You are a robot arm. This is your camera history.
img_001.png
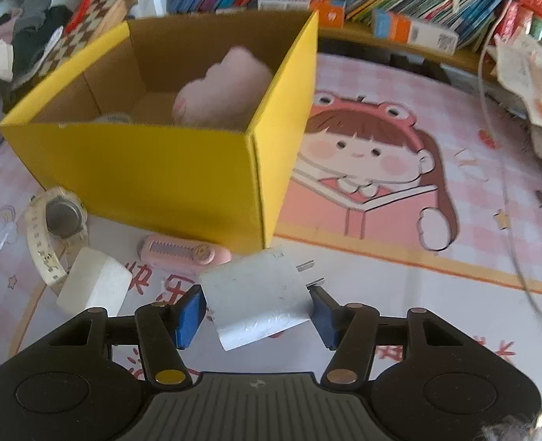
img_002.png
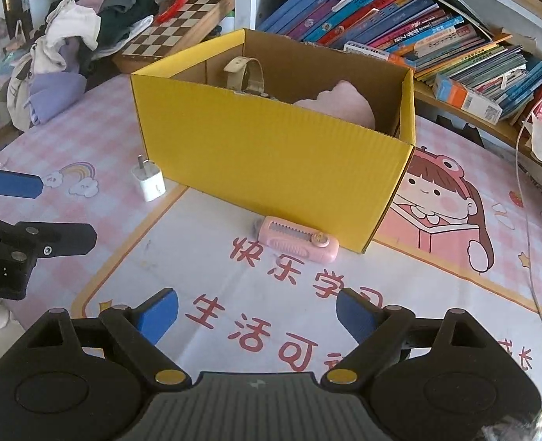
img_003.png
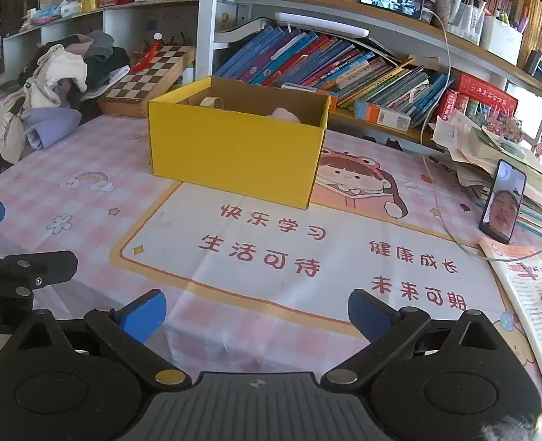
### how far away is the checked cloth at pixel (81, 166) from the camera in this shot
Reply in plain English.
The distance from the camera to the checked cloth at pixel (81, 166) is 41.7 centimetres.

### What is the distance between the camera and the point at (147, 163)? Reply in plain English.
From the lens, the point at (147, 163) is about 44.0 centimetres away.

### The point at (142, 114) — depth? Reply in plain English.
In camera coordinates, the point at (142, 114) has a depth of 59.6 centimetres.

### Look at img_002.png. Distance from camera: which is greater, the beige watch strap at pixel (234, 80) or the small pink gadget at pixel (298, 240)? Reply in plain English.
Of the beige watch strap at pixel (234, 80) and the small pink gadget at pixel (298, 240), the one sitting further away is the beige watch strap.

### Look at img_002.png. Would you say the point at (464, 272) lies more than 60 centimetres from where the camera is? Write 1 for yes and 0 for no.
0

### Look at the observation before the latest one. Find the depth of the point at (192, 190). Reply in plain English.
The distance from the camera to the point at (192, 190) is 28.6 centimetres.

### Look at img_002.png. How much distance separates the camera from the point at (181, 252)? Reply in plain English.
The distance between the lens and the point at (181, 252) is 23.8 centimetres.

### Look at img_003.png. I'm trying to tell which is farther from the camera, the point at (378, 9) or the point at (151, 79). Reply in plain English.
As for the point at (378, 9) and the point at (151, 79), the farther away is the point at (151, 79).

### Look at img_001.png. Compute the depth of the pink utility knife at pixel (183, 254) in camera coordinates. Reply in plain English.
The pink utility knife at pixel (183, 254) sits 20.3 centimetres from the camera.

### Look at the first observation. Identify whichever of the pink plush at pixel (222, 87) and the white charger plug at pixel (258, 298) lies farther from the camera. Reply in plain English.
Of the pink plush at pixel (222, 87) and the white charger plug at pixel (258, 298), the one farther from the camera is the pink plush.

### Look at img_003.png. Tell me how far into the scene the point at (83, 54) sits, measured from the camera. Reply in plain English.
The point at (83, 54) has a depth from the camera of 56.9 centimetres.

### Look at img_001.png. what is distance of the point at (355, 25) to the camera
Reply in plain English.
The estimated depth of the point at (355, 25) from the camera is 40.2 centimetres.

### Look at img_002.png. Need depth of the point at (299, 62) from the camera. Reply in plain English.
The scene depth at the point at (299, 62) is 34.7 centimetres.

